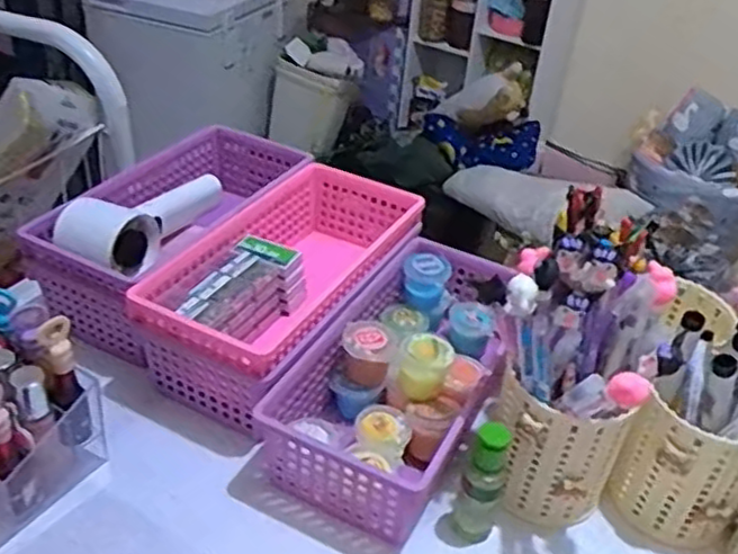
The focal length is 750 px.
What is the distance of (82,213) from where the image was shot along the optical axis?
1.824 feet

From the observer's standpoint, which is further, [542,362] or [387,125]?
[387,125]

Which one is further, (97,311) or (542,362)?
(97,311)

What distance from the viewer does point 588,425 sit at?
1.438ft

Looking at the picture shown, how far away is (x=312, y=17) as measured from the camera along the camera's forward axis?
2.372 metres

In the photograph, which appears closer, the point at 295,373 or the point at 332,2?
the point at 295,373

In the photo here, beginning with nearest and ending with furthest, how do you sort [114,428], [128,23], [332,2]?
[114,428], [128,23], [332,2]

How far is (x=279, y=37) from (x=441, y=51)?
1.757 feet

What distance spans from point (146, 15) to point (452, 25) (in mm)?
992

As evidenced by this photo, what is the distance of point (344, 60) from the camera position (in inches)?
89.33

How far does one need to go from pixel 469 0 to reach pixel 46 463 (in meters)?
2.156

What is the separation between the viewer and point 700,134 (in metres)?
2.122

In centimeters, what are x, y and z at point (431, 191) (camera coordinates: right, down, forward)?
(19.0, -25.9, 228.3)

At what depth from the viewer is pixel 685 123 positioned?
2.133 m

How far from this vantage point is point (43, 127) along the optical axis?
2.152 feet

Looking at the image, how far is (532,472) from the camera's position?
47.3cm

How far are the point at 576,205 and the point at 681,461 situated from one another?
7.08 inches

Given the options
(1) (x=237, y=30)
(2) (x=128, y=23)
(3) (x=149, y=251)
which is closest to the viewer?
(3) (x=149, y=251)

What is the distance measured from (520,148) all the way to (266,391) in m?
1.879

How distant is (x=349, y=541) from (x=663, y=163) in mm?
1967

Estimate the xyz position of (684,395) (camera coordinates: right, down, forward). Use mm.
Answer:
(206, 77, 487)

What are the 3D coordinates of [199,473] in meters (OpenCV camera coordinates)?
(-0.113, 0.131, 0.499)

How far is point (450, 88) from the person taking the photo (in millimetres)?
2470
